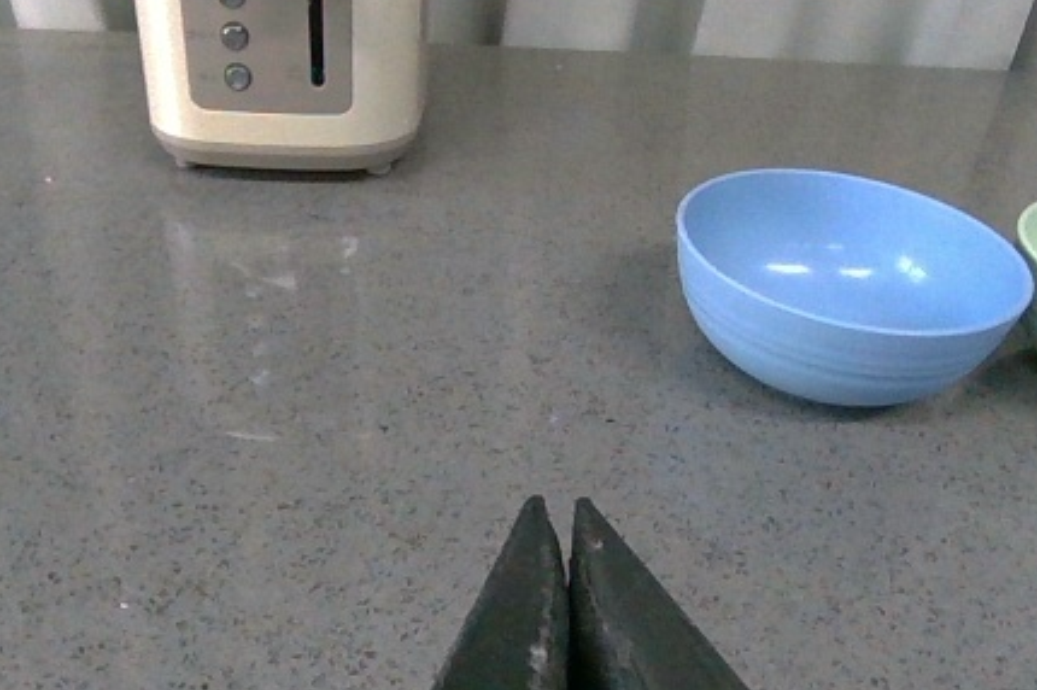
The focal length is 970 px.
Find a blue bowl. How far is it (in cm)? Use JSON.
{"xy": [850, 290], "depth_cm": 42.5}
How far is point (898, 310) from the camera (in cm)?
41.3
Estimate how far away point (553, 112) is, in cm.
65.3
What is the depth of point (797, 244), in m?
0.435
